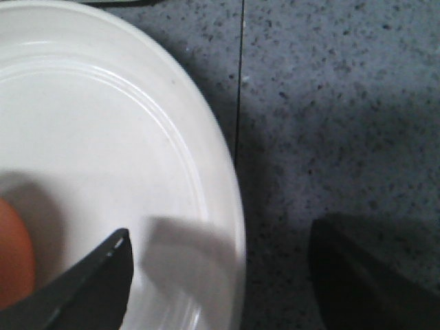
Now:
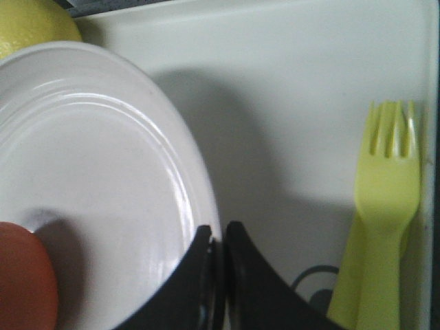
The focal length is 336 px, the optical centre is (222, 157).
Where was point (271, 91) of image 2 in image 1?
out of view
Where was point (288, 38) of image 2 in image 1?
out of view
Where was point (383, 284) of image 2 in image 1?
out of view
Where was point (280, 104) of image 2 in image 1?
out of view
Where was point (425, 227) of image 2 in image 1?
out of view
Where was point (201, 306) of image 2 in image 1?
on the gripper
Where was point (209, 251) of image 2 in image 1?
on the gripper
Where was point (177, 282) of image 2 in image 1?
on the gripper
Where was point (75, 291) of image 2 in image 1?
out of view
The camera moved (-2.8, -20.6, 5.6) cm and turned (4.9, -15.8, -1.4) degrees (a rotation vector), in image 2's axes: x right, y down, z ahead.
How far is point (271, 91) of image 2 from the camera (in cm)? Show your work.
Same point in image 1: out of view, so can't triangulate
Depth ≈ 18.2 cm
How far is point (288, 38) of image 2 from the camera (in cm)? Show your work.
Same point in image 1: out of view, so can't triangulate
Depth ≈ 18.8 cm
